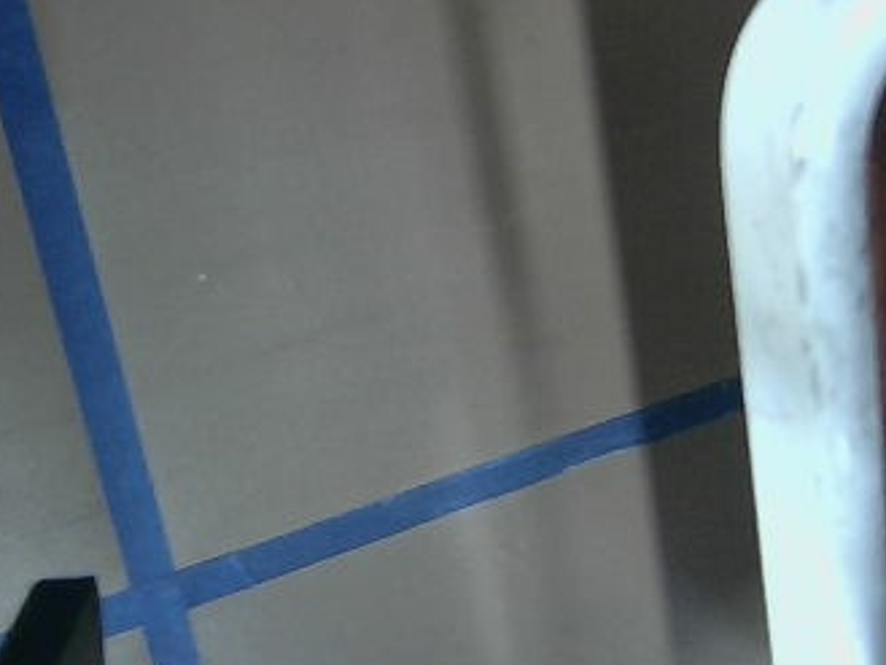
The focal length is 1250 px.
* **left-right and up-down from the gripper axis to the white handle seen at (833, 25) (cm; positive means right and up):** [3.2, 7.4]
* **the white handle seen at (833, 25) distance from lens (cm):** 12.1
